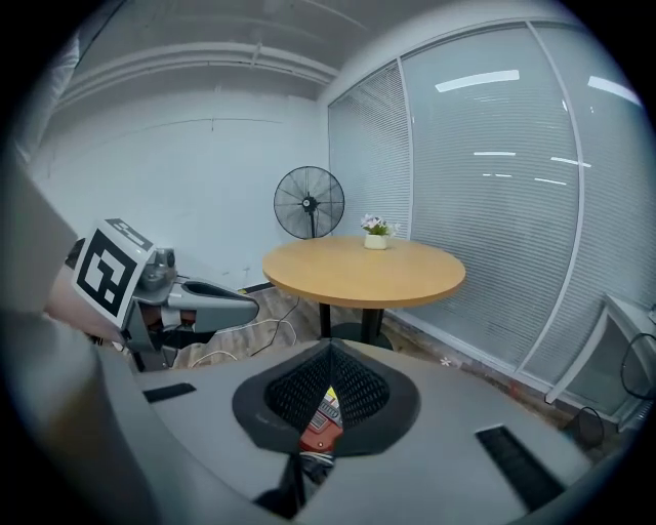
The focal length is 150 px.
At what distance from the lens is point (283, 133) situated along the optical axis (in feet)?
4.99

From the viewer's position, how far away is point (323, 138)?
167.6 centimetres

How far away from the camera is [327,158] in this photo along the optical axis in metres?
1.74

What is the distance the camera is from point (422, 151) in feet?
2.82

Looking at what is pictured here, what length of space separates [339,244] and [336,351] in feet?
2.85

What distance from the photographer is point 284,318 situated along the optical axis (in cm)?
140.5

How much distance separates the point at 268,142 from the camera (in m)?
1.47

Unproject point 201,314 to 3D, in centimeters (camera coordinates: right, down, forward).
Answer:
(-11.7, 4.6, 11.2)

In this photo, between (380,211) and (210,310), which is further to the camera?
(380,211)

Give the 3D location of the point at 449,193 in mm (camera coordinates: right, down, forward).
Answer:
(774, -461, 809)

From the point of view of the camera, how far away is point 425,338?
1.08 meters

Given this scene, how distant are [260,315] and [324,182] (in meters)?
1.52

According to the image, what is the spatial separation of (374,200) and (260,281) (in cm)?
164.0

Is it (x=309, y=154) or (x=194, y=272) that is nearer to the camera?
(x=194, y=272)

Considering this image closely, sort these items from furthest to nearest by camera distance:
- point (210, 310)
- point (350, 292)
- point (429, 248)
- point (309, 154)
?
point (309, 154) → point (429, 248) → point (350, 292) → point (210, 310)

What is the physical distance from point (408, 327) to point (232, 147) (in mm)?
2594

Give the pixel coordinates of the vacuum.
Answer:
(322, 422)

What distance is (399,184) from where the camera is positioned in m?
1.09
